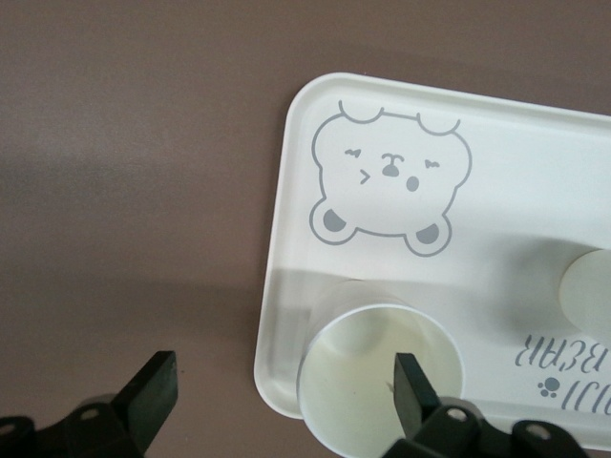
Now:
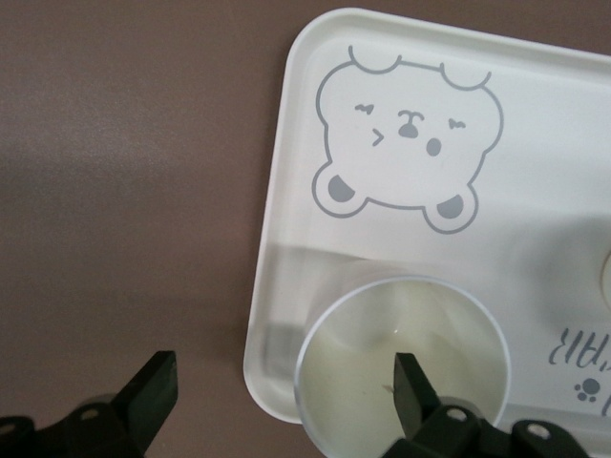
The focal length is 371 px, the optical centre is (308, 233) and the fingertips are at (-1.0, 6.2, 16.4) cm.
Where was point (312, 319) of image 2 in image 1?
[311, 333]
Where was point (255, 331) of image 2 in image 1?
[263, 341]
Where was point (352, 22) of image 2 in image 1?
[342, 83]
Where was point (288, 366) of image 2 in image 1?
[292, 371]
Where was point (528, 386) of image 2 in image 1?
[498, 385]
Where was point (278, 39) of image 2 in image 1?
[279, 96]
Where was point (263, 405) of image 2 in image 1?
[269, 402]
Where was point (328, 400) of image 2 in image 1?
[324, 399]
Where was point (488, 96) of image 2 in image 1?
[458, 140]
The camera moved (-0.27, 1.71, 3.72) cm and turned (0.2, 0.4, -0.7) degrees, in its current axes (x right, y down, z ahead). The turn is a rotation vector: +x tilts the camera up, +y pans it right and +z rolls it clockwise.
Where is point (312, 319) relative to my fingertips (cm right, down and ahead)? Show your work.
Match in image 1: (311, 333)
Lens distortion: small, but the shift is too small to rely on once the turn is undone
Estimated depth ≈ 16.7 cm
Right of the camera = (x - centre x) · depth / focal length = (312 - 308) · 16.7 / 371 = 0.2 cm
Down from the camera = (y - centre y) · depth / focal length = (319 - 233) · 16.7 / 371 = 3.9 cm
Offset = (right, down, depth) - fingertips = (0.2, 3.9, 16.7) - (-1.0, 6.2, 16.4) = (1.2, -2.3, 0.3) cm
Between the fingers? no
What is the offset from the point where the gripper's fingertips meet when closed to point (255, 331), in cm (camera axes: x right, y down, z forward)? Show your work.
Match in image 1: (263, 341)
Lens distortion: small
Without the rotation = (263, 341) rotated by (-0.2, -0.4, 0.7) degrees = (259, 342)
Shift in y = 342 - 331 = 11 px
Pixels from centre = 342 - 233 = 109 px
Depth = (focal length · move down - pixels from centre · move ahead) / shift = (371 · 1.71 - 109 · 3.72) / 11 = (634.41 - 405.48) / 11 = 228.93 / 11 = 20.8 cm
Right of the camera = (x - centre x) · depth / focal length = (255 - 308) · 20.8 / 371 = -3.0 cm
Down from the camera = (y - centre y) · depth / focal length = (331 - 233) · 20.8 / 371 = 5.5 cm
Offset = (right, down, depth) - fingertips = (-3.0, 5.5, 20.8) - (-1.0, 6.2, 16.4) = (-2.0, -0.7, 4.4) cm
Between the fingers? no
